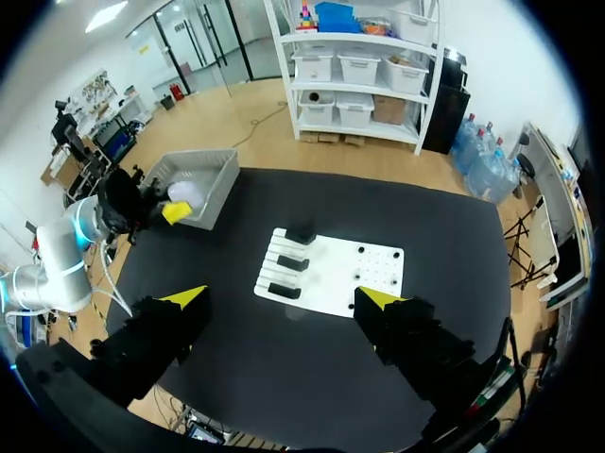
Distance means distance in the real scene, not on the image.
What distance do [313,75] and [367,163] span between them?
0.835 m

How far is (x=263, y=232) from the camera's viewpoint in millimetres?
467

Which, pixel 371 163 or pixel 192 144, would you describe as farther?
pixel 192 144

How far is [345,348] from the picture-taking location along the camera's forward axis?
0.310 meters

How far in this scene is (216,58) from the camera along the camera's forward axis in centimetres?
220.7

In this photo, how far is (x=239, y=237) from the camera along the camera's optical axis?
1.543 feet

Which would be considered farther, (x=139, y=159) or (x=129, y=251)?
(x=139, y=159)

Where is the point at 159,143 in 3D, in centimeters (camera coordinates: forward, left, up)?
(239.1, 198.2, 115.7)

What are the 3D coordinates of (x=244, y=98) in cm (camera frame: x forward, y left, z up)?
(252.9, 68.6, 181.5)

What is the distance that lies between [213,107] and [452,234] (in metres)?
3.297

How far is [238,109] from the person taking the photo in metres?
2.357

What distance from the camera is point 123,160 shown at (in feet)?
8.244

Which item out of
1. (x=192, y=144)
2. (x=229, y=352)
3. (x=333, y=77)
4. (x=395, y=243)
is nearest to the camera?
(x=229, y=352)

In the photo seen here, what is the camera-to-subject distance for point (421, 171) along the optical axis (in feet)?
4.528

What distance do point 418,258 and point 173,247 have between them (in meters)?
0.615

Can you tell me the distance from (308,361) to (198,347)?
239mm

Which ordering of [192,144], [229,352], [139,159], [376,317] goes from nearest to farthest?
1. [376,317]
2. [229,352]
3. [192,144]
4. [139,159]

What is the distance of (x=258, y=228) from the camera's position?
47.4cm

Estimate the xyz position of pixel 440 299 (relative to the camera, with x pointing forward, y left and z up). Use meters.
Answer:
(0.311, -0.318, -0.169)

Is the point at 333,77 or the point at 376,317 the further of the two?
the point at 333,77

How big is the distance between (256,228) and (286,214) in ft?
0.263

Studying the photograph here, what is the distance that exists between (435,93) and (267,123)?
1.730 m

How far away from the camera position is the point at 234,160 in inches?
21.41
